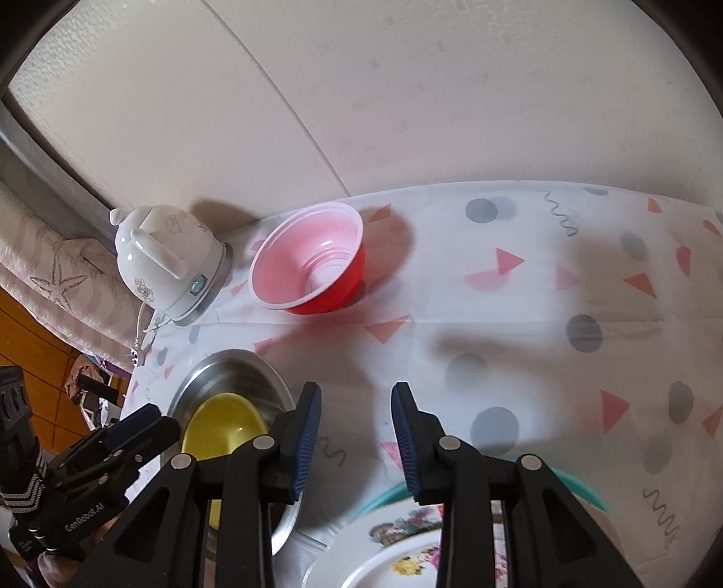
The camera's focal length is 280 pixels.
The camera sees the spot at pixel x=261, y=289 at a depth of 0.242 m.
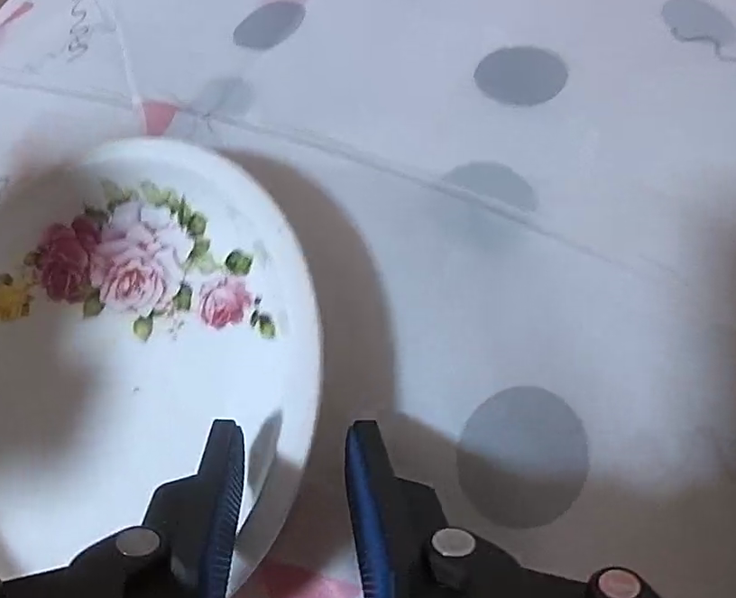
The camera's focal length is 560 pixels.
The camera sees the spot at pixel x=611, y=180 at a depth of 0.143 m.
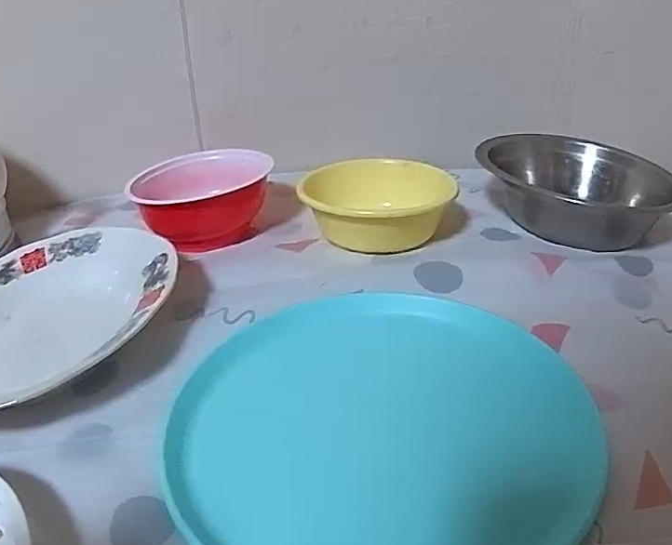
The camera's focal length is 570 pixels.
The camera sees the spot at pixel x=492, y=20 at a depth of 0.531 m.
